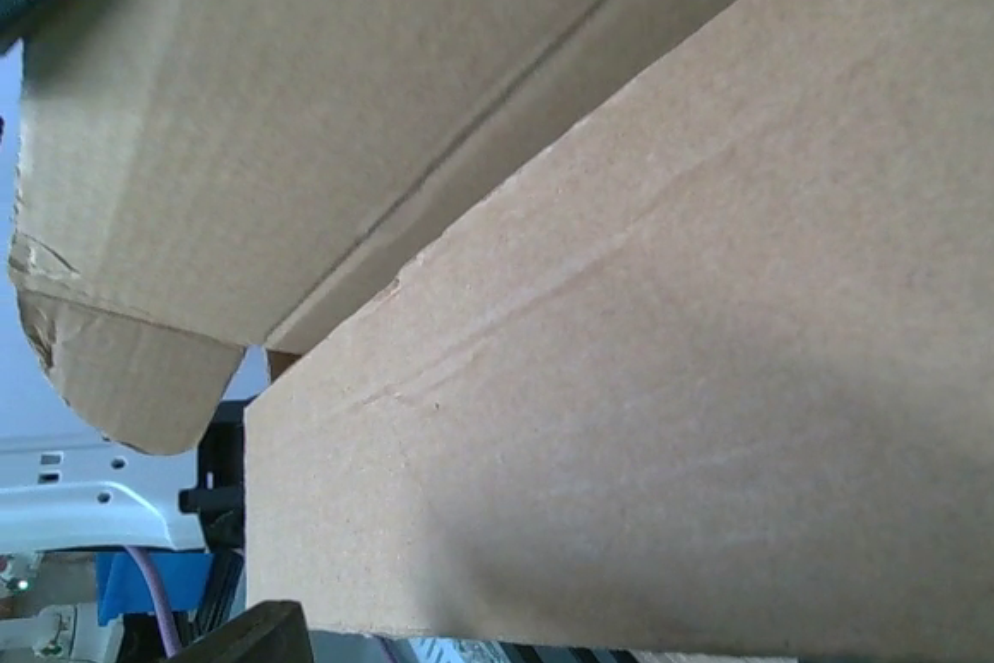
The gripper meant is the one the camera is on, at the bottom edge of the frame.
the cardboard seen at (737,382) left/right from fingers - right: 21 millimeters
